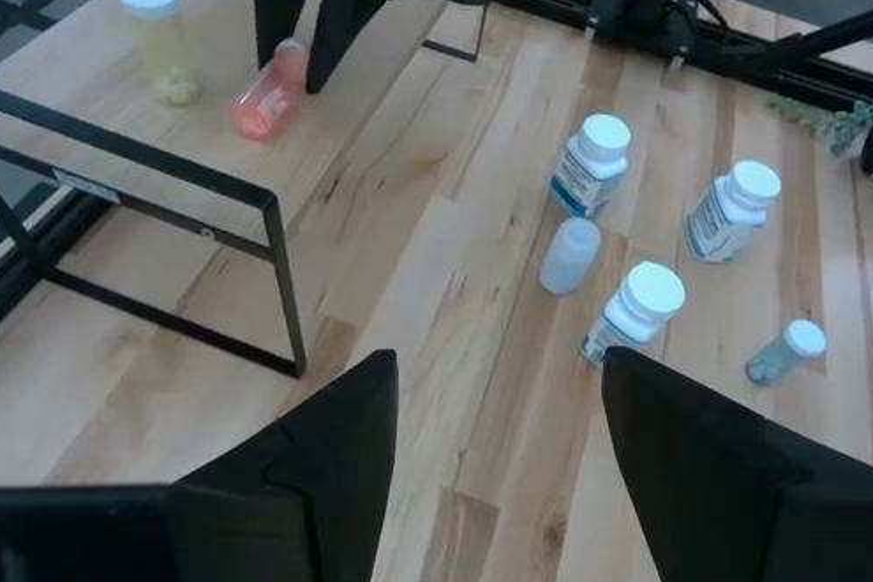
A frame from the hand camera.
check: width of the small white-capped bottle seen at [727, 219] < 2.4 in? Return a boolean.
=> true
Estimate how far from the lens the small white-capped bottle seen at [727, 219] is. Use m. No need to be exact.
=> 0.46 m
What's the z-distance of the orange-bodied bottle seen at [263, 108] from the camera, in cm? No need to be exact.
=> 31 cm
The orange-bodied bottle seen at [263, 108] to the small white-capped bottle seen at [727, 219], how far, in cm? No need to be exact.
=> 36 cm
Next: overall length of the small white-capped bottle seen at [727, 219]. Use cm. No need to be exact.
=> 9 cm
